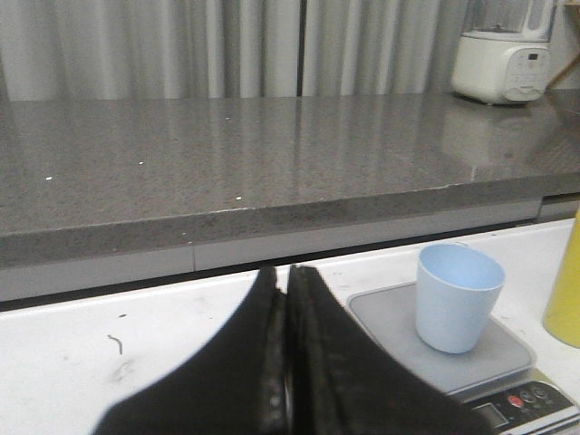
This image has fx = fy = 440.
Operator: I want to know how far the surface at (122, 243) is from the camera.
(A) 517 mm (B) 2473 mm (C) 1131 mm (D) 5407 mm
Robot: (A) 517 mm
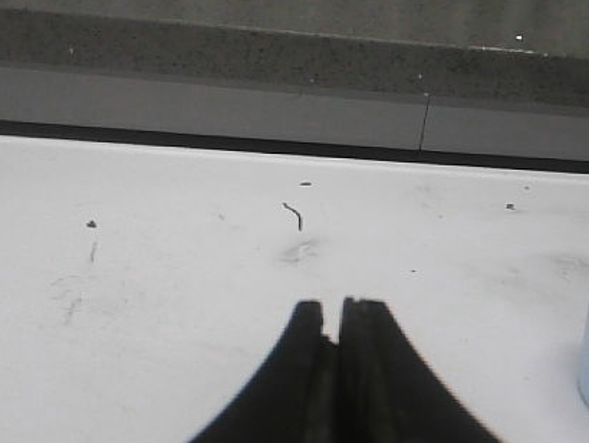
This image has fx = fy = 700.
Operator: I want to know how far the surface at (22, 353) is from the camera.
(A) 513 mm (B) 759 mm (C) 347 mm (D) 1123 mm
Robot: (C) 347 mm
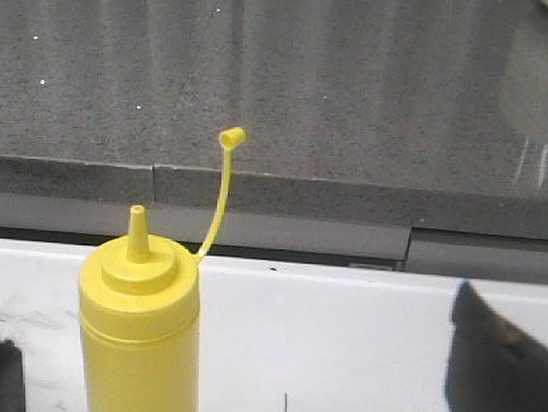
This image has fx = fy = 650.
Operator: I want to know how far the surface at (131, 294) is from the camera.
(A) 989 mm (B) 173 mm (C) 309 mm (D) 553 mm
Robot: (C) 309 mm
